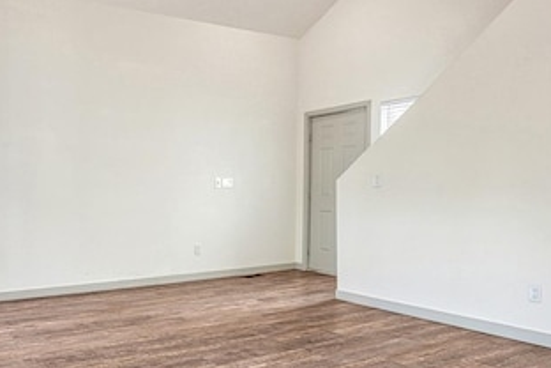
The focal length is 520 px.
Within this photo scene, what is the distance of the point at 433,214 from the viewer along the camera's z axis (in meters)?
4.82

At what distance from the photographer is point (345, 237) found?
18.0 feet

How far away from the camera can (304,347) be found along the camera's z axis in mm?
3755

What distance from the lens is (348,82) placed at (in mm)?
6538

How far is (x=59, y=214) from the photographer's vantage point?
16.2 ft

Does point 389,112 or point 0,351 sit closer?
point 0,351

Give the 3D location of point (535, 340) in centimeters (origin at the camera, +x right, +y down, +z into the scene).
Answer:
(180, 112, 424)

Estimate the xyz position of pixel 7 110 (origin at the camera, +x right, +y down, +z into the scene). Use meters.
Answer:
(-2.56, -0.70, 4.59)

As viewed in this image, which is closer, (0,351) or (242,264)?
(0,351)

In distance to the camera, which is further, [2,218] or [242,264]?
[242,264]

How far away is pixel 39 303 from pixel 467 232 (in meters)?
3.77

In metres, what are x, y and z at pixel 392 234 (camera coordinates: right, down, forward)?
(1.01, 0.46, 5.09)

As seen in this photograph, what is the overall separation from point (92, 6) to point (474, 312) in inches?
177

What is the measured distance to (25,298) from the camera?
4.72 meters

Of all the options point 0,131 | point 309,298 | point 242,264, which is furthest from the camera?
point 242,264

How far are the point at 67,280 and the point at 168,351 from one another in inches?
81.6

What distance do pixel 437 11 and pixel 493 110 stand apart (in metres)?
1.80

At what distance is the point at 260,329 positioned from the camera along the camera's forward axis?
414cm

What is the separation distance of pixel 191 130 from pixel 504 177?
3164mm

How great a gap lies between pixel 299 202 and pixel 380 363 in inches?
146

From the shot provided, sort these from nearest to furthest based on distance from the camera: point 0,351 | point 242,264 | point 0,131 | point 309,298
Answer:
point 0,351 < point 0,131 < point 309,298 < point 242,264

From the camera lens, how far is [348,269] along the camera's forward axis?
542 centimetres

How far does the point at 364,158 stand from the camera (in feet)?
17.4
